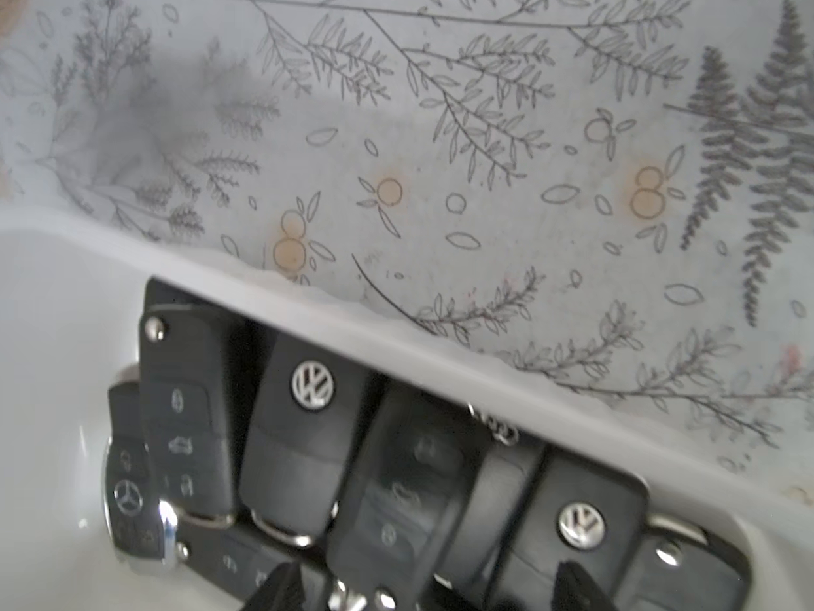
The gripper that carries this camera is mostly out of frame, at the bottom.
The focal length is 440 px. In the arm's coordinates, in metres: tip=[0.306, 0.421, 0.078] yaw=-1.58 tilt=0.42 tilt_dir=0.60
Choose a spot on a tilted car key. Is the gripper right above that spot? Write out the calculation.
Tilted car key: at (404, 500)
Going straight down, the gripper lands at: (450, 527)
Gap right in the picture ≈ -0.013 m
Gap up in the picture ≈ 0.006 m
Picture right, in the arm's axes = (cos(yaw), sin(yaw)) = (cos(-1.58), sin(-1.58)) = (-0.009, -1.000)
Picture up, in the arm's axes = (-sin(yaw), cos(yaw)) = (1.000, -0.009)
Move = gap right × picture right + gap up × picture up = -0.013 × (-0.009, -1.000) + 0.006 × (1.000, -0.009) = (0.006, 0.013) m
New position = tip + move = (0.306, 0.421) + (0.006, 0.013) = (0.312, 0.434) m
Length of the move = √(0.006² + 0.013²) = 0.014 m
Lined up (within 0.02 m)? 0.014 < 0.02, so yes
